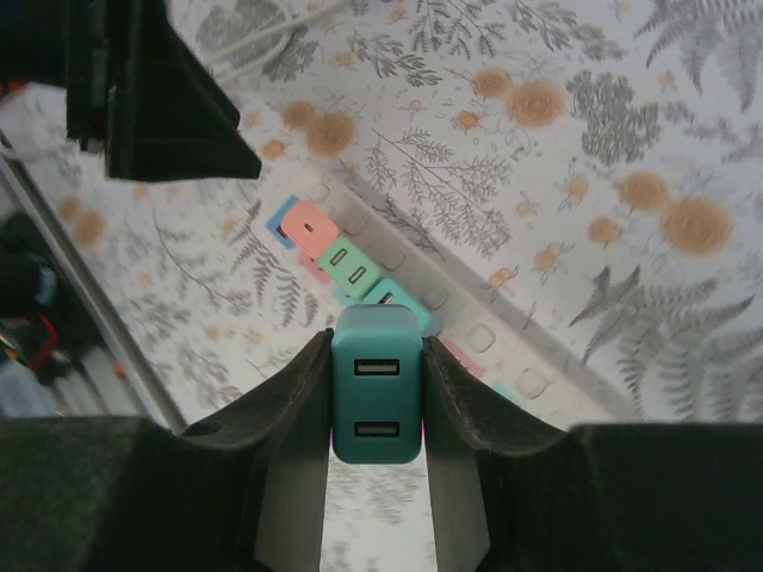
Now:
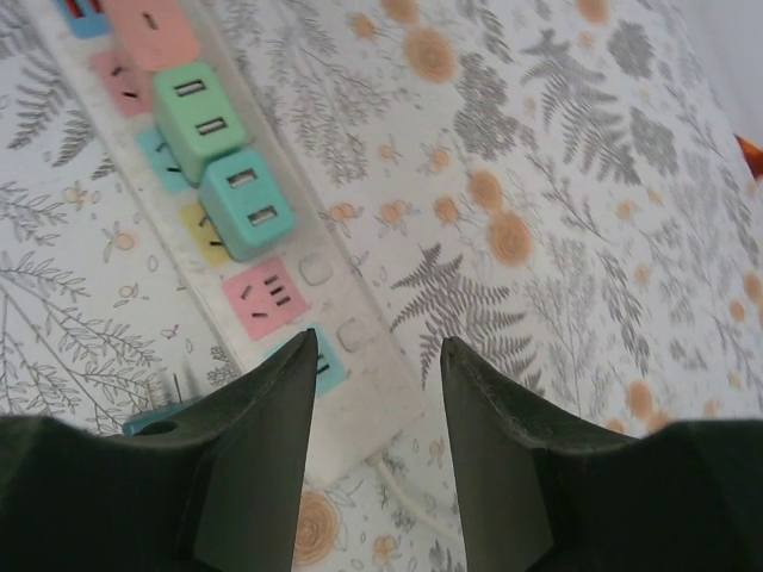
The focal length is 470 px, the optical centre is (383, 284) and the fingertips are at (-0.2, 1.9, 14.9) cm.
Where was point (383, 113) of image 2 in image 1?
[508, 178]
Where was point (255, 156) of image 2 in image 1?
[390, 281]
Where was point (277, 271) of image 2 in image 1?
[451, 349]
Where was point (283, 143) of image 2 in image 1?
[435, 245]
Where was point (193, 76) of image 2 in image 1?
[338, 248]
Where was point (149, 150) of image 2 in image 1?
[343, 299]
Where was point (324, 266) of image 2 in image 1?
[486, 333]
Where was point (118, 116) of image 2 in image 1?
[321, 285]
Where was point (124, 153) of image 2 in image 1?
[330, 306]
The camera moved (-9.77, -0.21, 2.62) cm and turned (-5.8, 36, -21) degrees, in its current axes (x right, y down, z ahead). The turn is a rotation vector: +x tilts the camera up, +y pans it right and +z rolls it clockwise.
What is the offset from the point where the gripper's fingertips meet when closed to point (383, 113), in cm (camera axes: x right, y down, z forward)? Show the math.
In image 1: (508, 178)
Lens distortion: small
Corrected for the turn = (508, 178) rotated by (5.8, -36, 21) degrees = (250, 123)
Parallax in x = 250 − 383 = -133 px
Pixels from centre = 250 − 383 = -133 px
Depth = (focal length × move right − pixels from centre × move ahead) ÷ parallax = (470 × (-9.77) − (-133) × 2.62) ÷ (-133) = (-4591.9 − (-348.46)) ÷ (-133) = -4243.44 ÷ (-133) = 31.9 cm
Right of the camera = (x − centre x) × depth ÷ focal length = (383 − 383) × 31.9 ÷ 470 = 0.0 cm
Down from the camera = (y − centre y) × depth ÷ focal length = (113 − 284) × 31.9 ÷ 470 = -11.6 cm
From the fingertips = (right, down, depth) − fingertips = (0.0, -11.6, 31.9) − (-0.2, 1.9, 14.9) = (0.2, -13.5, 17.0) cm
If I closed now, would that point be between the fingertips? no
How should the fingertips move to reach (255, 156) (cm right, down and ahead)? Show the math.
In image 1: (390, 281)
Lens distortion: small
Corrected for the turn = (390, 281) rotated by (5.8, -36, 21) degrees = (70, 166)
Parallax in x = 70 − 255 = -185 px
Pixels from centre = 70 − 383 = -313 px
Depth = (focal length × move right − pixels from centre × move ahead) ÷ parallax = (470 × (-9.77) − (-313) × 2.62) ÷ (-185) = (-4591.9 − (-820.06)) ÷ (-185) = -3771.84 ÷ (-185) = 20.4 cm
Right of the camera = (x − centre x) × depth ÷ focal length = (255 − 383) × 20.4 ÷ 470 = -5.6 cm
Down from the camera = (y − centre y) × depth ÷ focal length = (156 − 284) × 20.4 ÷ 470 = -5.6 cm
From the fingertips = (right, down, depth) − fingertips = (-5.6, -5.6, 20.4) − (-0.2, 1.9, 14.9) = (-5.4, -7.5, 5.5) cm
If I closed now, would that point be between the fingertips? no
